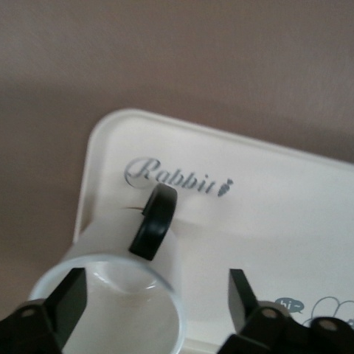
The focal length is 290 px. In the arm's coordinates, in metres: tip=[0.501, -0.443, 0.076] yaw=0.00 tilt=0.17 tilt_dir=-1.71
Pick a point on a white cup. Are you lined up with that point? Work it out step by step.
White cup: pixel (111, 313)
Spot straight below the gripper: (160, 259)
Error right in the picture ≈ -0.044 m
Error up in the picture ≈ -0.059 m
Picture right, in the arm's axes = (cos(yaw), sin(yaw)) = (cos(0.00), sin(0.00)) = (1.000, 0.000)
Picture up, in the arm's axes = (-sin(yaw), cos(yaw)) = (0.000, 1.000)
Move = error right * picture right + error up * picture up = -0.044 * (1.000, 0.000) + (-0.059) * (0.000, 1.000) = (-0.044, -0.059) m
Goal = tip + move = (0.501, -0.443) + (-0.044, -0.059) = (0.457, -0.502) m
Distance to move = sqrt((-0.044)^2 + (-0.059)^2) = 0.074 m
Lined up (within 0.02 m)? 0.074 >= 0.02, so no
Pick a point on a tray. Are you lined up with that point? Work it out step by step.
Tray: pixel (290, 221)
Spot straight below the gripper: (160, 259)
Error right in the picture ≈ 0.106 m
Error up in the picture ≈ 0.006 m
Picture right, in the arm's axes = (cos(yaw), sin(yaw)) = (cos(0.00), sin(0.00)) = (1.000, 0.000)
Picture up, in the arm's axes = (-sin(yaw), cos(yaw)) = (0.000, 1.000)
Move = error right * picture right + error up * picture up = 0.106 * (1.000, 0.000) + 0.006 * (0.000, 1.000) = (0.106, 0.006) m
Goal = tip + move = (0.501, -0.443) + (0.106, 0.006) = (0.607, -0.437) m
Distance to move = sqrt(0.106^2 + 0.006^2) = 0.106 m
Lined up (within 0.02 m)? 0.106 >= 0.02, so no
